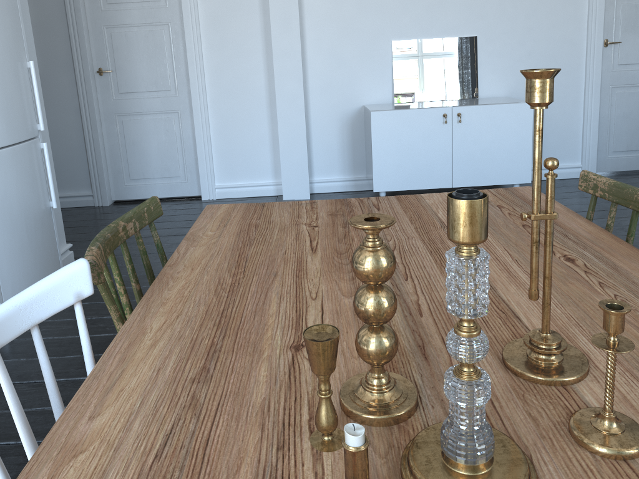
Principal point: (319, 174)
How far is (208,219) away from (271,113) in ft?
10.2

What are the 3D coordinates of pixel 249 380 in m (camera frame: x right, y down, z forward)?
(-0.10, 0.29, 0.77)

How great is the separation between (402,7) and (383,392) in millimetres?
4125

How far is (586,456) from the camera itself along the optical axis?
0.60 metres

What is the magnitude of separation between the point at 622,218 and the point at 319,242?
303cm

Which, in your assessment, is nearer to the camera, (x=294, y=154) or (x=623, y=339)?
(x=623, y=339)

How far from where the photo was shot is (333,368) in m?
0.62

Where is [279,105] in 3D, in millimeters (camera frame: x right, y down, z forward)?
(-316, -545, 4381)

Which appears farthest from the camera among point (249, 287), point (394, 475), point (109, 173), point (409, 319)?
point (109, 173)

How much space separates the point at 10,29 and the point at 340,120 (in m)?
2.57

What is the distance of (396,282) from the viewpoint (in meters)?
1.07

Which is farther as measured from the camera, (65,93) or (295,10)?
(65,93)

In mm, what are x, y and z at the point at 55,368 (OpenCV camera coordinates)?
(-1040, 769, 2168)

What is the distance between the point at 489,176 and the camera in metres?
4.16

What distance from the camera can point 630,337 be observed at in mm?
823

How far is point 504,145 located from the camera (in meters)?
4.11

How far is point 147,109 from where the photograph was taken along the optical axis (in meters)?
4.62

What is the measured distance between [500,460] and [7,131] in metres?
2.67

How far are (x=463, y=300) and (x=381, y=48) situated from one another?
4.15 m

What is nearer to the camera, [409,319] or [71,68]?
[409,319]

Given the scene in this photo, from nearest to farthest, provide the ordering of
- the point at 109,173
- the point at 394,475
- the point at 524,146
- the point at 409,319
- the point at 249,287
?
the point at 394,475 → the point at 409,319 → the point at 249,287 → the point at 524,146 → the point at 109,173

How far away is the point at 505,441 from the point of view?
23.4 inches

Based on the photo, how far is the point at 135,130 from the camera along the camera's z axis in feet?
15.3
